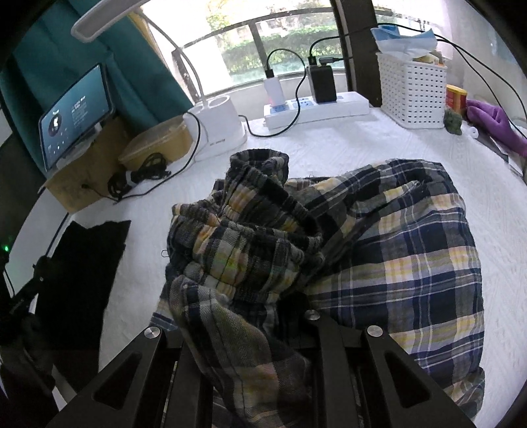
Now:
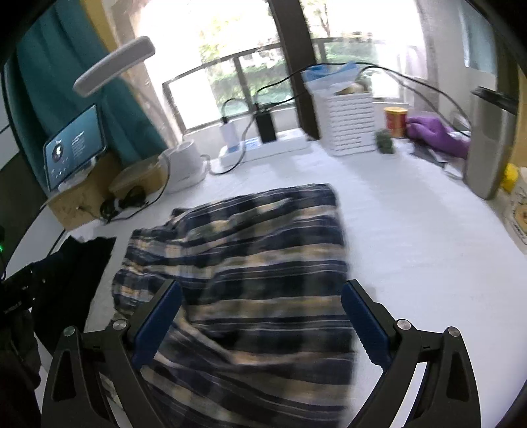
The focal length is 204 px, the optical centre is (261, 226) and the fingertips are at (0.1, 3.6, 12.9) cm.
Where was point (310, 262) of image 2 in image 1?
[460, 271]
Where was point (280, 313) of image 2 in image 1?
[434, 345]
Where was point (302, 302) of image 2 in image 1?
[454, 325]
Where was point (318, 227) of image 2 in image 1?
[458, 224]
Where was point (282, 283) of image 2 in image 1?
[434, 304]
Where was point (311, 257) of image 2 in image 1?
[460, 265]
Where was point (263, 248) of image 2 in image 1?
[400, 251]
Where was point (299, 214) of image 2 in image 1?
[433, 204]
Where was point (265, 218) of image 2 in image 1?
[395, 208]
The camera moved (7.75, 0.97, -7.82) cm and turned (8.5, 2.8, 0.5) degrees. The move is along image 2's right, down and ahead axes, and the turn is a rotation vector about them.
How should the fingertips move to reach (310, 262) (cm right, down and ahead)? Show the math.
In image 1: (460, 271)
Lens distortion: too large to triangulate
Estimated depth ≈ 15.5 cm
Right of the camera ≈ 3.9 cm
Down from the camera ≈ 2.8 cm
From the fingertips = (right, down, depth) − fingertips = (3.9, 2.8, 15.5) − (0.1, 3.6, 12.9) = (3.8, -0.8, 2.6) cm
Would closing now pinch that exact spot? no
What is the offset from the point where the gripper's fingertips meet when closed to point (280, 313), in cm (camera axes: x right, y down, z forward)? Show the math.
In image 1: (434, 345)
Lens distortion: too large to triangulate
Estimated depth ≈ 13.7 cm
Right of the camera ≈ 1.4 cm
Down from the camera ≈ 6.3 cm
From the fingertips = (right, down, depth) − fingertips = (1.4, 6.3, 13.7) − (0.1, 3.6, 12.9) = (1.3, 2.7, 0.8) cm
Would closing now pinch that exact spot? no
